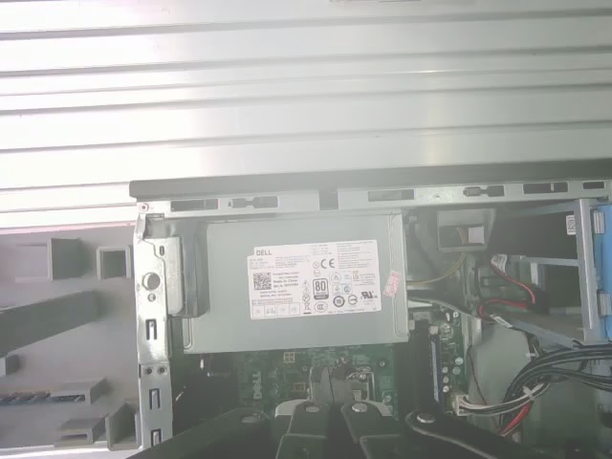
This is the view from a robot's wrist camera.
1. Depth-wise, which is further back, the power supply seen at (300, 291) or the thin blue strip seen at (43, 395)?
The thin blue strip is deeper.
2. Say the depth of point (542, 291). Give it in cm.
Approximately 29.9 centimetres.
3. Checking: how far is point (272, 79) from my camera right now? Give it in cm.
Roughly 38.5 centimetres.
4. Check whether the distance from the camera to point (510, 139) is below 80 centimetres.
Yes.
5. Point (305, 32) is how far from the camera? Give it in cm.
Close to 38.7 centimetres.
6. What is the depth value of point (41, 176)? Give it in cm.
Depth: 37.8 centimetres.
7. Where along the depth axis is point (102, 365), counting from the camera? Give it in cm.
Roughly 36.8 centimetres.
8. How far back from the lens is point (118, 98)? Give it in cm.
Around 38.2 centimetres.
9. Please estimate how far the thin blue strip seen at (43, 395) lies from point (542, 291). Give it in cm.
45.3 centimetres or so.
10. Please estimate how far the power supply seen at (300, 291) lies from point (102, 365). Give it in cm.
I'd say 26.1 centimetres.
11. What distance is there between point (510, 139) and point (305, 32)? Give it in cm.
Roughly 23.9 centimetres in a straight line.
